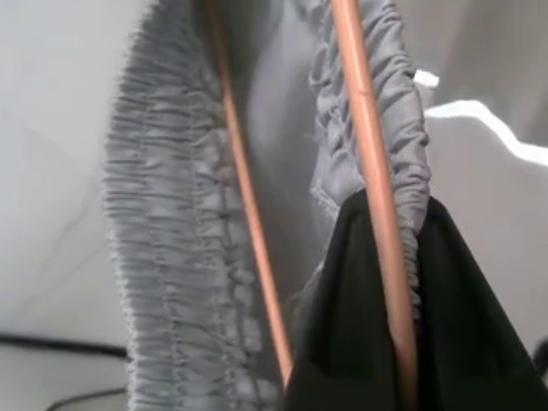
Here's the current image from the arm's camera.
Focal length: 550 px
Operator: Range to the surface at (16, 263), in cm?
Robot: Roughly 120.6 cm.
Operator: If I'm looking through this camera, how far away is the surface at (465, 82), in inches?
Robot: Somewhere near 52.0 in.
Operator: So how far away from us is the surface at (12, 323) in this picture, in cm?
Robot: 113.7 cm.
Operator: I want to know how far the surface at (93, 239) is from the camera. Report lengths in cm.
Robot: Approximately 123.4 cm.
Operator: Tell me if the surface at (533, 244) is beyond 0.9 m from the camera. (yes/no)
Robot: Yes.
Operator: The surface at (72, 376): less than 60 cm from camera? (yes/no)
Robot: No.
